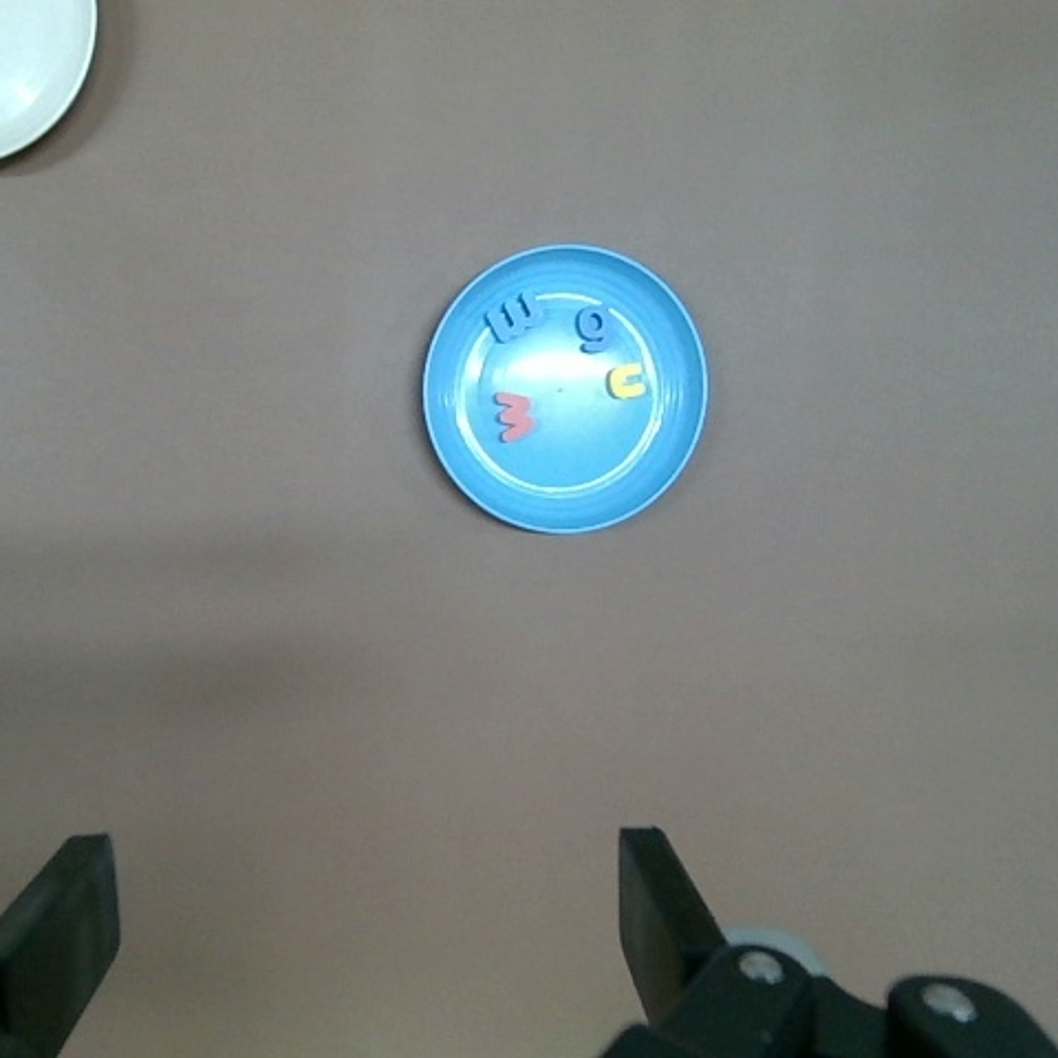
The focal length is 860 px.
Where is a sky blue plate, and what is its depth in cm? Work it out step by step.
Pixel: (565, 364)
Endpoints: (565, 245), (565, 532)
Size in pixels = 532 - 245 = 287 px
True size: about 19.7 cm
Depth = focal length * true size / size in pixels = 860 * 19.7 / 287 = 59.0 cm
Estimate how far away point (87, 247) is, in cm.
59.1
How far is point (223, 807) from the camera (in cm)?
63.7
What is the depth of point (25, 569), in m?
0.615
